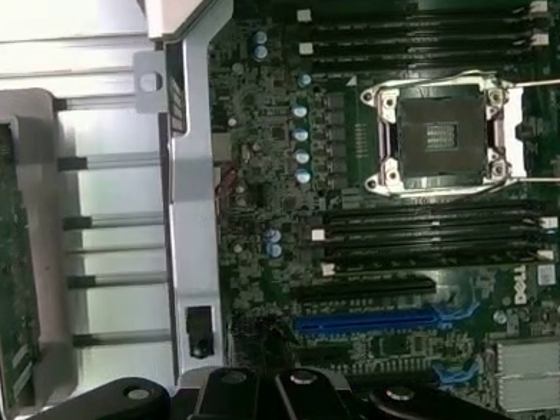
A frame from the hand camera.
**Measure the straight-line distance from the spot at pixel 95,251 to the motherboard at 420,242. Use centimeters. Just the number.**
21.4

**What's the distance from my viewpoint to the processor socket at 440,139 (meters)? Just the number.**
0.370

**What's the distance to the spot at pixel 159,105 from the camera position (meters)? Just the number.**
0.218

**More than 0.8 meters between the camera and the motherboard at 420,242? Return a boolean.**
False

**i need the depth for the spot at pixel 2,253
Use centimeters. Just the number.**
29.9

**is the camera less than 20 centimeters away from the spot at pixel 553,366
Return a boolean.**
False

